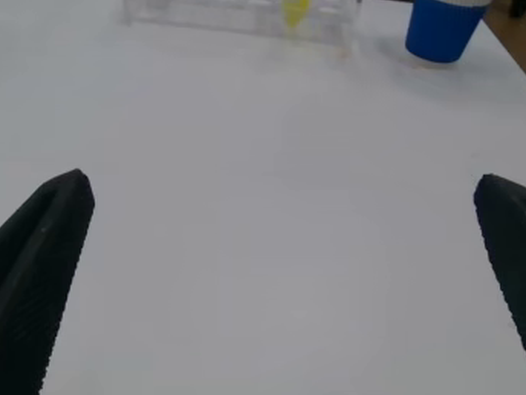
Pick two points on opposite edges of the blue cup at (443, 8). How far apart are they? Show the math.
Real size: about 6.4 cm
Edge pixels: (414, 3), (482, 16)
Apparent size = sqrt((482 - 414)^2 + (16 - 3)^2) = 69 px
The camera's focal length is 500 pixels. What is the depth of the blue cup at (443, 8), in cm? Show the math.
Depth = focal length * real size / apparent size = 500 * 6.4 / 69 = 46.4 cm
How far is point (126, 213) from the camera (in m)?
0.315
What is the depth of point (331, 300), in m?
0.282
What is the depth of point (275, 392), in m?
0.238
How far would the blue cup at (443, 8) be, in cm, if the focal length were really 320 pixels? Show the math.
Depth = focal length * real size / apparent size = 320 * 6.4 / 69 = 29.7 cm
